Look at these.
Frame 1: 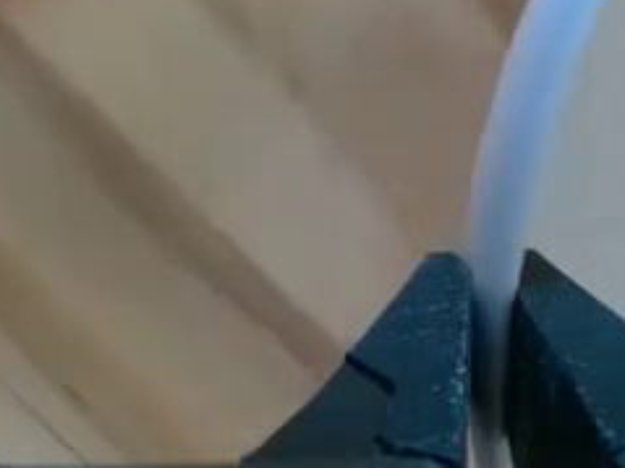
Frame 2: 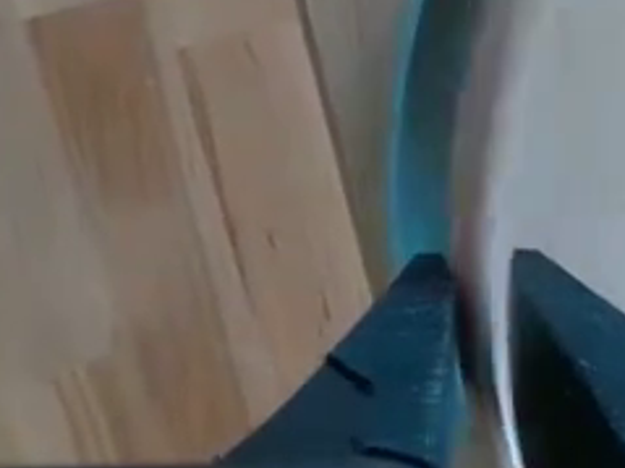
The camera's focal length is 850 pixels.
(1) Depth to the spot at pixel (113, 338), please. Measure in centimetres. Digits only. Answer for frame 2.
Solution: 31.1
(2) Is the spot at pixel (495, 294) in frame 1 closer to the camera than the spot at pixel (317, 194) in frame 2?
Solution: yes
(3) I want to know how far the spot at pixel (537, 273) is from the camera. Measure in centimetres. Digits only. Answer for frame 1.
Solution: 9.4
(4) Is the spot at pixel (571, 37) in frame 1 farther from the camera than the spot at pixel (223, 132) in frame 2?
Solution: no
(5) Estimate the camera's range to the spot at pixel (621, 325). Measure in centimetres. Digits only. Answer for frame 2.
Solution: 8.1
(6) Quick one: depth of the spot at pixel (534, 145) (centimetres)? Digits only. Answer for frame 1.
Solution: 9.1
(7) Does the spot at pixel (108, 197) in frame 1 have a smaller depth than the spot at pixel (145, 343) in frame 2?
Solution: yes
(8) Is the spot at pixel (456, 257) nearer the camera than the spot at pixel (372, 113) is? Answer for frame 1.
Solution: yes
